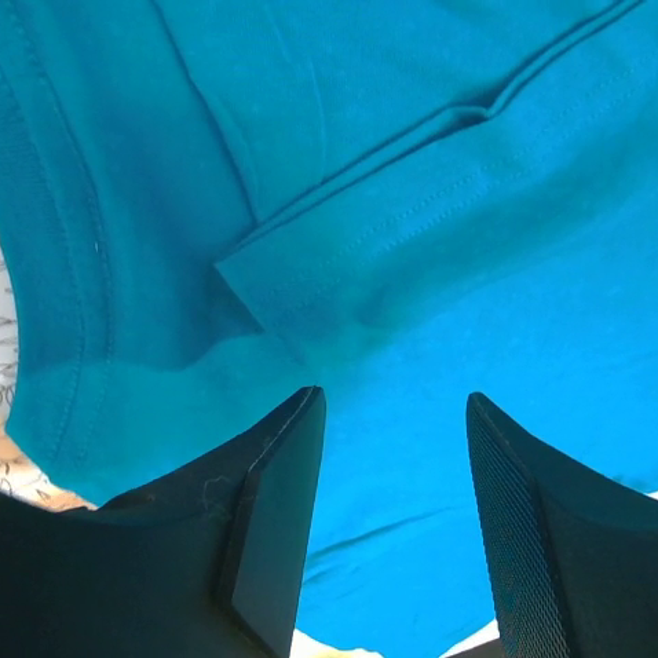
**Fingertips to the teal-blue cloth located at (404,207), what's the distance? Answer in a sentence.**
Distance from the claw tips to the teal-blue cloth located at (404,207) is estimated at 0.054 m.

